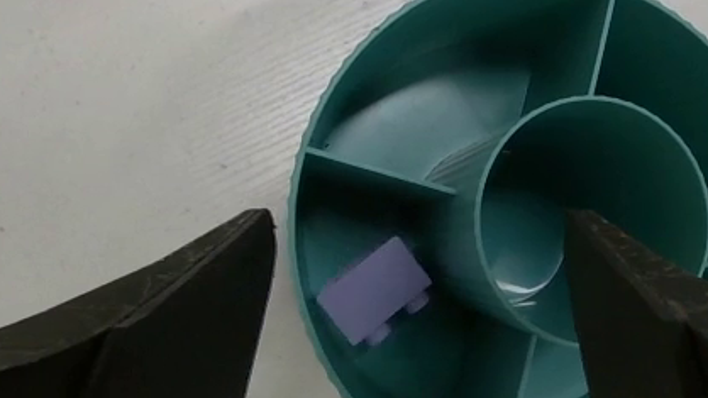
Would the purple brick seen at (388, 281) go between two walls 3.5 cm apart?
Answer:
yes
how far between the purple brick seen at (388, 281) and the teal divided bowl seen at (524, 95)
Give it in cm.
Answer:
9.8
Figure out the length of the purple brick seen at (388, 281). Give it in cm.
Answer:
3.1
